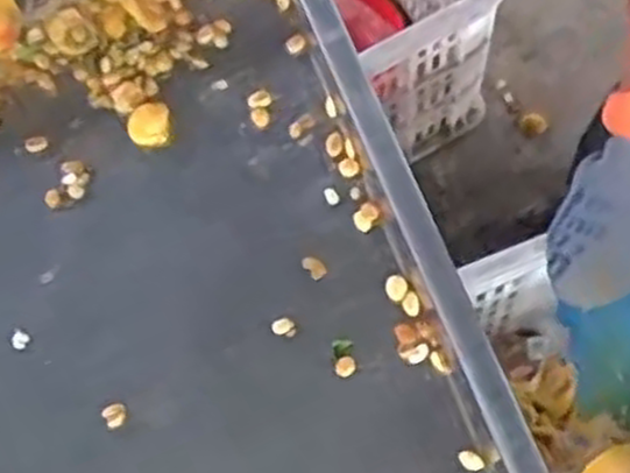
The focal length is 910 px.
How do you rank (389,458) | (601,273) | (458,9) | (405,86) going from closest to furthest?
(601,273), (389,458), (458,9), (405,86)

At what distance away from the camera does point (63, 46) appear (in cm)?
68.5

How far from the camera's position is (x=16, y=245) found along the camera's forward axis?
2.084ft

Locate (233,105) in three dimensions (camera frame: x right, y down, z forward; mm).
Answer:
(-59, -96, 670)

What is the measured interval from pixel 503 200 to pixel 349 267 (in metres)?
0.453

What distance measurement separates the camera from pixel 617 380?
0.307m

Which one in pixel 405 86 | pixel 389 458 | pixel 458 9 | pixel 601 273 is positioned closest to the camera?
pixel 601 273

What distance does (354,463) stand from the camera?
589 mm

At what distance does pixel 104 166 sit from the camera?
65.3 centimetres

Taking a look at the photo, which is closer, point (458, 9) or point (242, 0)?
point (242, 0)

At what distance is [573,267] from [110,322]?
374mm

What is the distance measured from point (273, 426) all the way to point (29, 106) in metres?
0.293

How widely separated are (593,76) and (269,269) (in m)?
0.634

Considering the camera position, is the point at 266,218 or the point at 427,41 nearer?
the point at 266,218

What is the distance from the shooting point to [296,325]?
1.982ft

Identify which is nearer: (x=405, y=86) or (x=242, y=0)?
(x=242, y=0)

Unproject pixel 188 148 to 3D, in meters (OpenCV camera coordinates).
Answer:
(-0.090, -0.063, 0.658)

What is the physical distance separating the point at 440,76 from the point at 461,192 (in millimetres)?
166

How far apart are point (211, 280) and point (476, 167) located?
0.531 meters

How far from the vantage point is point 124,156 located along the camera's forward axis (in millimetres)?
655

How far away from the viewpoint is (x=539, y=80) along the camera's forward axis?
109.8 cm

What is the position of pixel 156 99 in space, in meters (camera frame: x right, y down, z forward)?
(-0.115, -0.100, 0.673)

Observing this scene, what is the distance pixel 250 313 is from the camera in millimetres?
610
